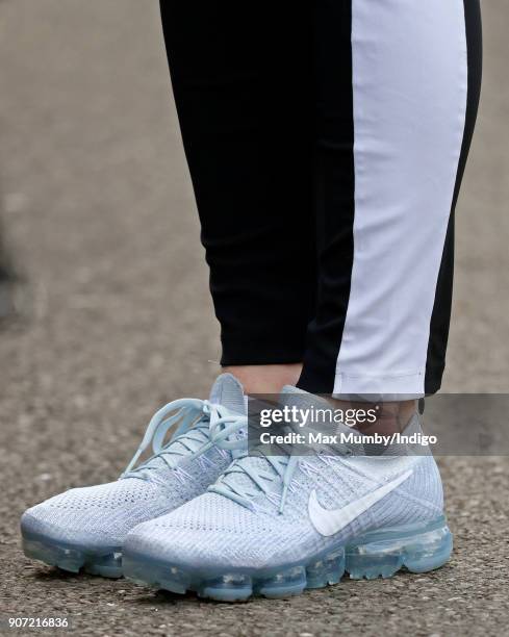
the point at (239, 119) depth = 5.3 ft
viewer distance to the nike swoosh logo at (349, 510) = 5.0 ft
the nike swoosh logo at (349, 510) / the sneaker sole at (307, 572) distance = 0.2 ft
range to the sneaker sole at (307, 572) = 4.9 ft
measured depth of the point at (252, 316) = 5.4 ft
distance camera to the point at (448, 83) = 4.8 ft
